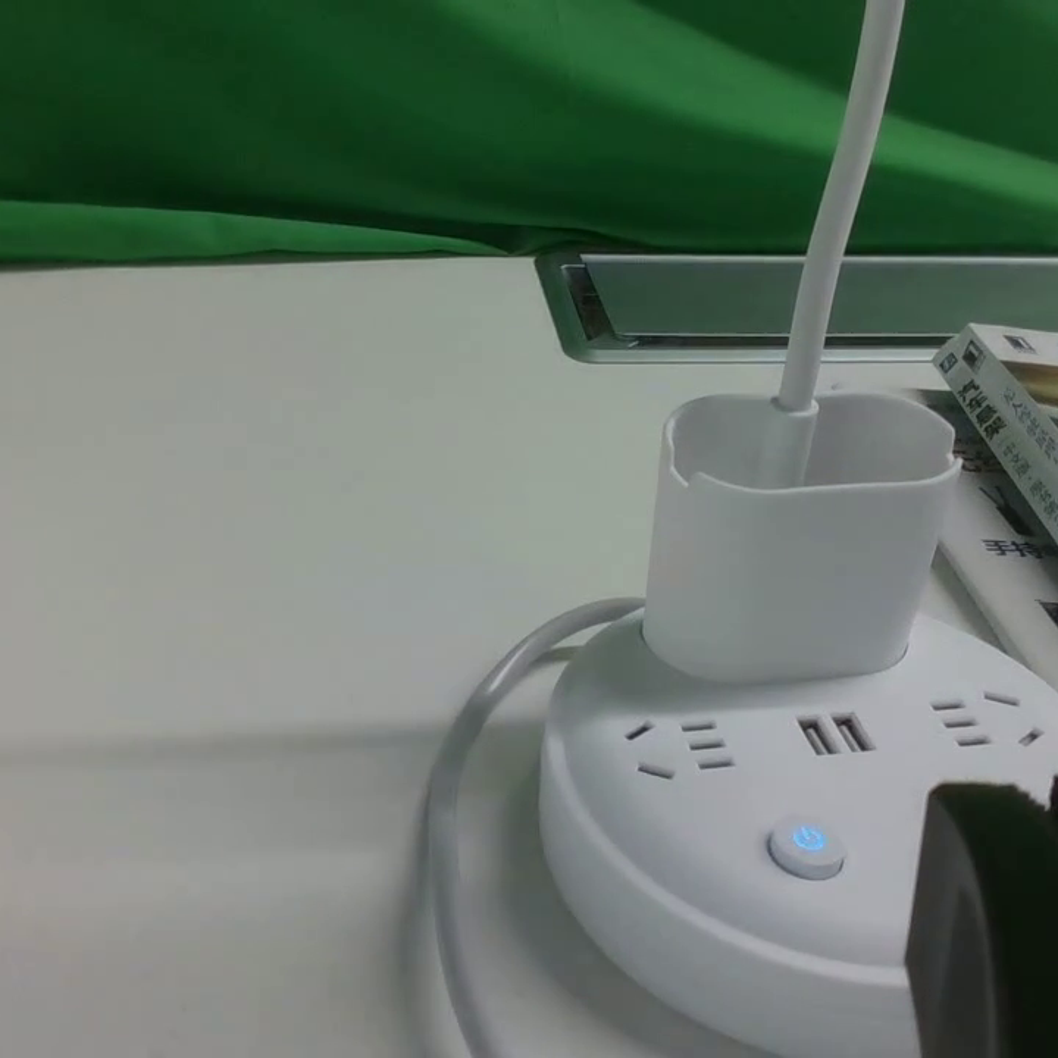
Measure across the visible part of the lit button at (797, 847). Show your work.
Physical size ≈ 1.6 cm
Endpoints: (767, 841), (845, 857)
Size in pixels = sqrt((845 - 767)^2 + (857 - 841)^2) = 80 px
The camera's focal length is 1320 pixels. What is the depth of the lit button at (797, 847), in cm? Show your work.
Distance = focal length * physical size / size in pixels = 1320 * 1.6 / 80 = 26.4 cm
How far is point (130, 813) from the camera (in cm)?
31.7
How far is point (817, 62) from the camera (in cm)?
60.4
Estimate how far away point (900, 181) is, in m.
0.63
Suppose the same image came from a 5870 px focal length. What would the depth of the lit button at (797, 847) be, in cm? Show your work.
Distance = focal length * physical size / size in pixels = 5870 * 1.6 / 80 = 117.4 cm
